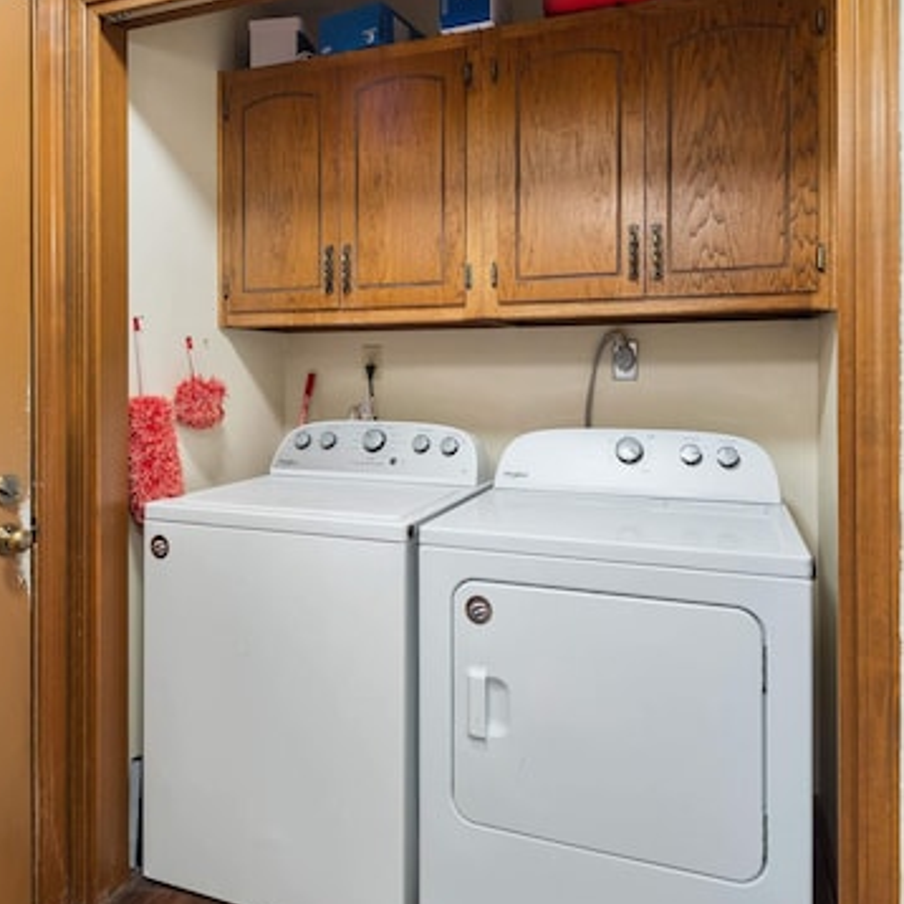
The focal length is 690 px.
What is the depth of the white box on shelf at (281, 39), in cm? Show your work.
Edges: (247, 45), (313, 45)
True size ~ 20.3 cm
Size in pixels = 313 - 247 = 66 px
Distance = focal length * true size / size in pixels = 690 * 20.3 / 66 = 212.2 cm
